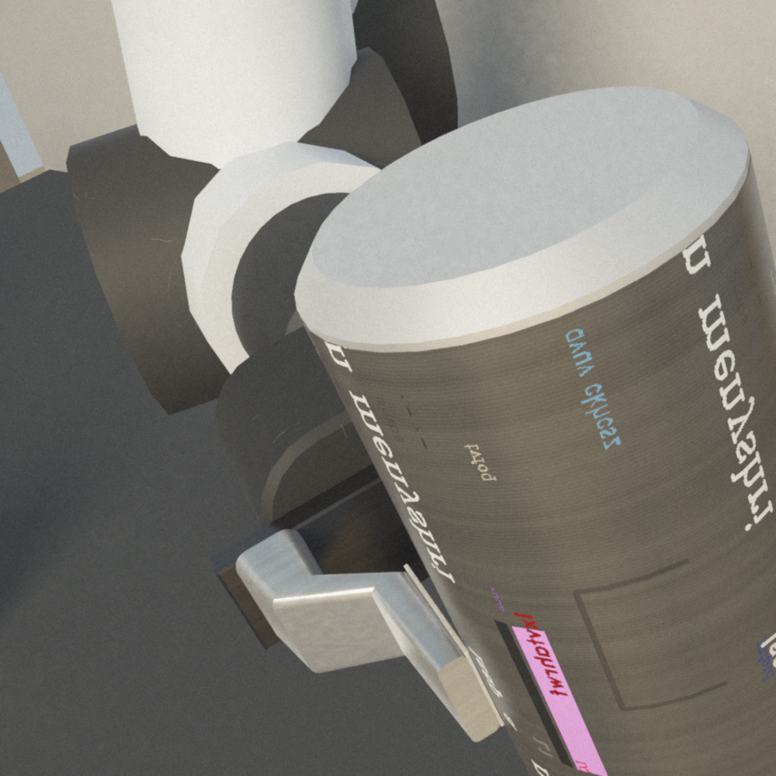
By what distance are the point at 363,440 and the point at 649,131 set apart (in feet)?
0.155

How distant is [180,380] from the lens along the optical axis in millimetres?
308

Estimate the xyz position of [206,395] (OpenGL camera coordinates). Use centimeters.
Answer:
(-5.9, -0.2, -32.3)

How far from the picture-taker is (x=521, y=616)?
11.6 cm

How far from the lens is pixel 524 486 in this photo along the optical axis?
0.336 feet

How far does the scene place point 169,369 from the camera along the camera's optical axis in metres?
0.304

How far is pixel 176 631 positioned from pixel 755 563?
352 mm

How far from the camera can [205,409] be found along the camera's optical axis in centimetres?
58.4

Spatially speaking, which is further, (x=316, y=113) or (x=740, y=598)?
(x=316, y=113)

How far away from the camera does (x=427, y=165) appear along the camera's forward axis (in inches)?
4.89

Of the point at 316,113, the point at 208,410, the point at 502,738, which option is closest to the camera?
the point at 316,113

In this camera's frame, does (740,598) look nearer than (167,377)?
Yes

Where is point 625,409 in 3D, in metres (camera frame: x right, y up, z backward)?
(0.023, -0.002, -0.097)

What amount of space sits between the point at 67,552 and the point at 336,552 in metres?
0.358

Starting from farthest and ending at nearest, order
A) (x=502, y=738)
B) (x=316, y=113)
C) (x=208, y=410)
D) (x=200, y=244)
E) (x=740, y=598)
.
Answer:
(x=208, y=410) > (x=502, y=738) > (x=316, y=113) > (x=200, y=244) > (x=740, y=598)

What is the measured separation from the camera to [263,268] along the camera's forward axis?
24.3 centimetres

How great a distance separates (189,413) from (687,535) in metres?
0.500

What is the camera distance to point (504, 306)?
92mm

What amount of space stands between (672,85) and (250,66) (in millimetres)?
301

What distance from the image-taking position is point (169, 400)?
31.7 cm

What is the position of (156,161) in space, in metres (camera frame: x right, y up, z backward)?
(-0.069, 0.068, -0.297)

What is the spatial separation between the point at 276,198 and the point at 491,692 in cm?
15.9
